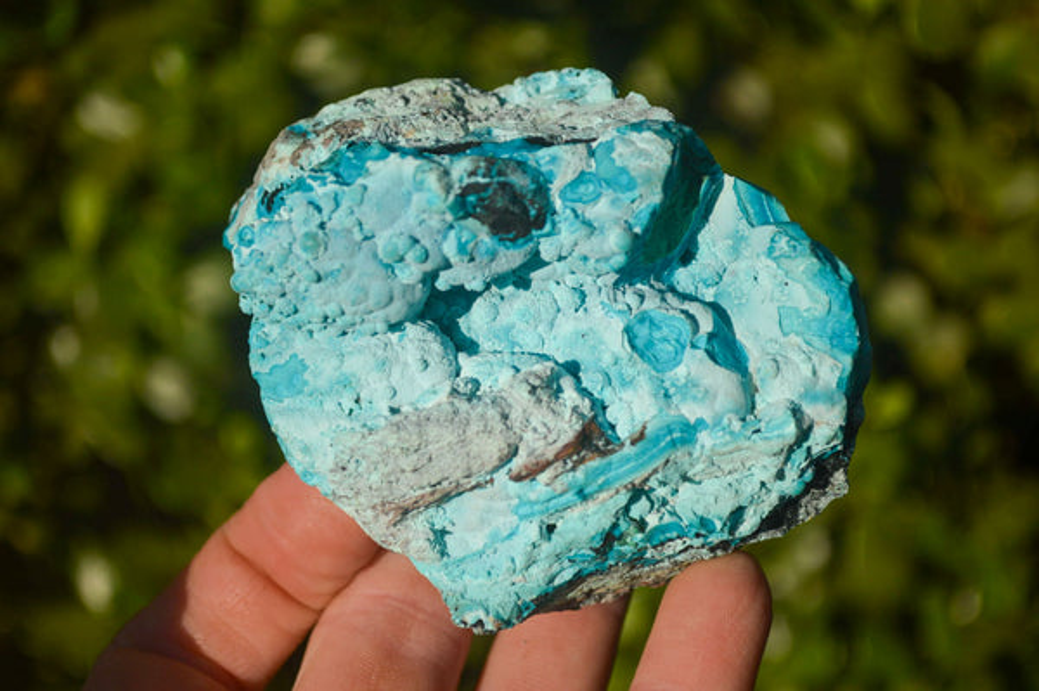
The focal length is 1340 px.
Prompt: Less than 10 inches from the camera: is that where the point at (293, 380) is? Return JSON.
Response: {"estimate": true}

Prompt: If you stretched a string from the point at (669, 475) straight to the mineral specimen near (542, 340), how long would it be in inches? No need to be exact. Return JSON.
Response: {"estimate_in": 1}

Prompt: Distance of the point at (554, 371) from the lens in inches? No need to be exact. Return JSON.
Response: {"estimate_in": 7}

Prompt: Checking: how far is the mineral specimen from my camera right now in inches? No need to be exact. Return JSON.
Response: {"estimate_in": 7}

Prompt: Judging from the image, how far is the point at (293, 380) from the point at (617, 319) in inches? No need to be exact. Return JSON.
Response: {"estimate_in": 2}

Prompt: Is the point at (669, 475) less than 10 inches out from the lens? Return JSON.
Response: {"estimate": true}

